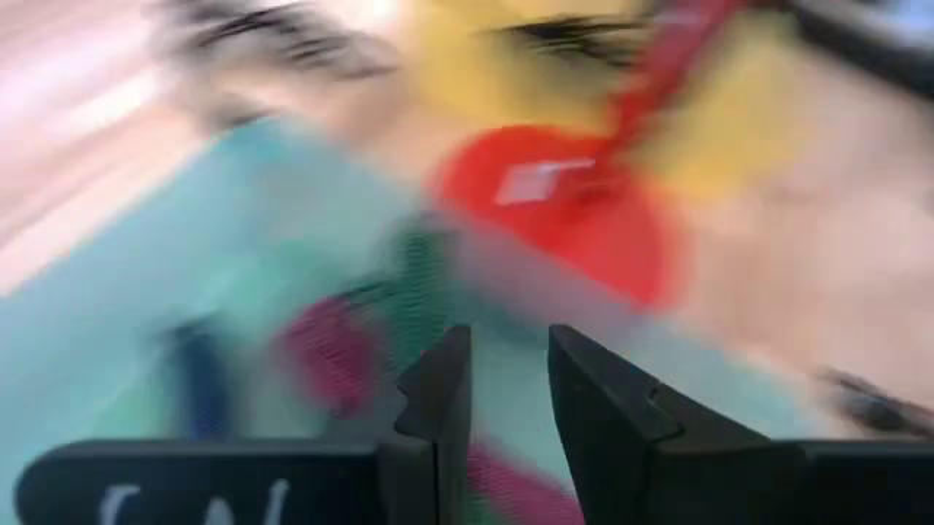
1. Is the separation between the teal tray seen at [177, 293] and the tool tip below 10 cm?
No
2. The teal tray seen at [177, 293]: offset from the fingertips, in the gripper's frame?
Left 14.7 cm / down 3.1 cm / forward 10.3 cm
